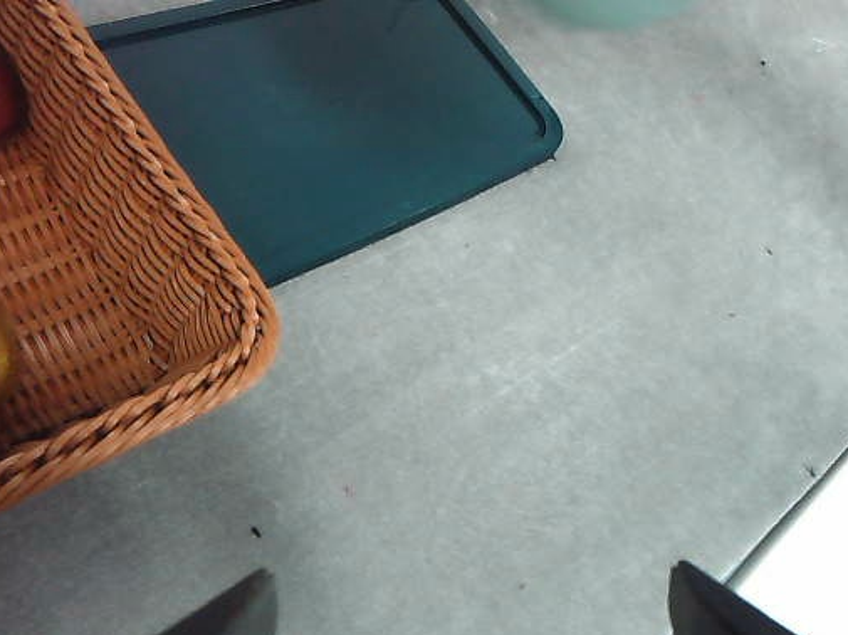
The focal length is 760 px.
Prompt: In which direction and by how much should the end effector translate sideways to align with the wicker basket at (145,314)?
Response: 14.1 cm to the left

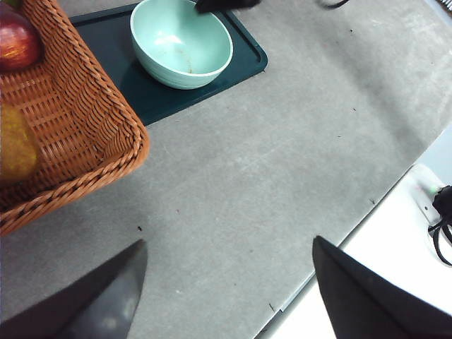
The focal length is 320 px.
Prompt: In which direction and by how much should the end effector translate sideways to align with the dark teal plate at (104,30)?
Response: 16.1 cm to the left

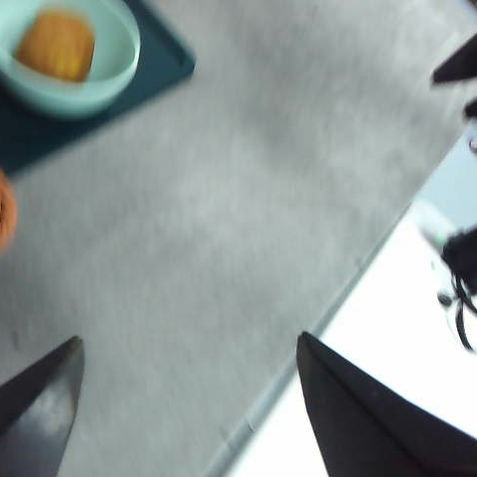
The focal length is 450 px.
Prompt: In which direction and by how much should the end effector translate sideways to align with the small orange-brown fruit at (58,45)?
Response: 10.4 cm to the left

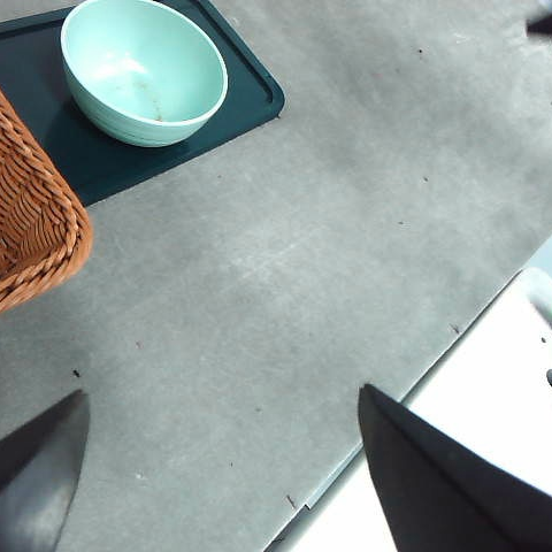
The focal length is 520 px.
Prompt: In which direction and by how much should the end effector translate sideways to align with the dark teal plate at (18,51)?
Response: 16.1 cm to the left

